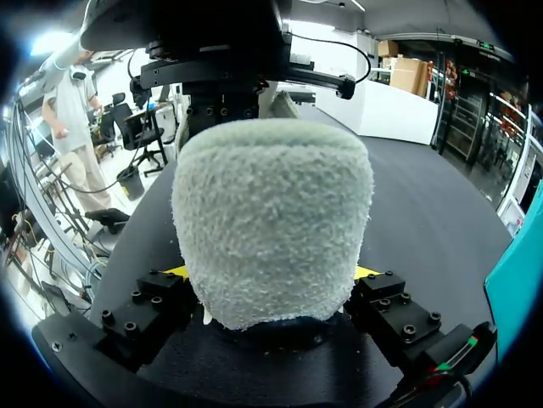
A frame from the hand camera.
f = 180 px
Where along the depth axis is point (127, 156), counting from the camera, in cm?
209.3
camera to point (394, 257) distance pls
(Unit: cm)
12.8
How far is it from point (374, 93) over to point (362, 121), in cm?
8.1
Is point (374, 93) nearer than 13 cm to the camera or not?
no
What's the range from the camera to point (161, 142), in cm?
160.1
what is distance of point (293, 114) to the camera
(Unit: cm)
10.4
